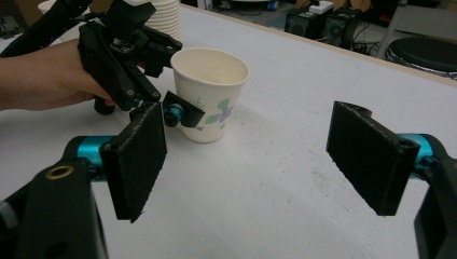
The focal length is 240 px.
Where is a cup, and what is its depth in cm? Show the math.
Location: (210, 72)
Edge pixels: (206, 48), (220, 137)
Size in the image = √((220 − 206)² + (137 − 48)²) = 90 px
Physical size ≈ 9.6 cm
Distance = focal length × physical size ÷ size in the image = 240 × 9.6 ÷ 90 = 25.6 cm
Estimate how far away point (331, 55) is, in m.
0.423
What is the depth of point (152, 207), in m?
0.203
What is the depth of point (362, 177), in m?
0.089
